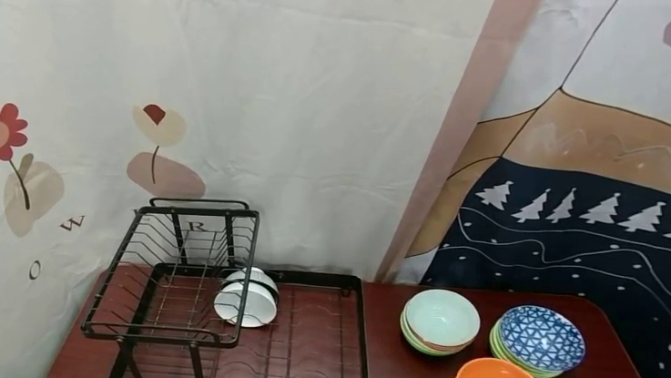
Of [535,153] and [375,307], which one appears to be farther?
[375,307]

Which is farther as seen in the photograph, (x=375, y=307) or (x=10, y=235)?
(x=375, y=307)

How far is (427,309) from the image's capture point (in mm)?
730

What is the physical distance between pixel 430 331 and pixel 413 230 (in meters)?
0.191

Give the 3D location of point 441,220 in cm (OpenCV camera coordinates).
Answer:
(17.8, 6.2, 77.6)

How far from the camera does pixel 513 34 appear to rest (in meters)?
0.536

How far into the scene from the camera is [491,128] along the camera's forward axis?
643mm

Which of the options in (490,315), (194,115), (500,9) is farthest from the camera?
(490,315)

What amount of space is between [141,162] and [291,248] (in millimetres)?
327

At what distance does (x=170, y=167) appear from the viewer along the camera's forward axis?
0.679 meters

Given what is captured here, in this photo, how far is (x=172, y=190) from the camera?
718mm

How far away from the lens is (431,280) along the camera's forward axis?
0.873 meters

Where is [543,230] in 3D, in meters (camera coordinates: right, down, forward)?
(0.334, 0.079, 0.768)

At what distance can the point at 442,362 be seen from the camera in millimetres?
765

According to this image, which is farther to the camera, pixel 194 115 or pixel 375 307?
pixel 375 307

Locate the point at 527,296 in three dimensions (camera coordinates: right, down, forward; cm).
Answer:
(36.4, 23.4, 88.5)

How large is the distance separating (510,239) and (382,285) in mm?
255

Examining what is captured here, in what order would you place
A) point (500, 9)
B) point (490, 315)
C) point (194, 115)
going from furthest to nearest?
point (490, 315)
point (194, 115)
point (500, 9)

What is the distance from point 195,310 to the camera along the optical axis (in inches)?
22.03

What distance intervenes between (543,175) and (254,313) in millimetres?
518

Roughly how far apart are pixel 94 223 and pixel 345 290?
1.695 feet

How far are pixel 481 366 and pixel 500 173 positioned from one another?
314 millimetres

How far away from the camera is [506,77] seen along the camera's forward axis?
22.81 inches
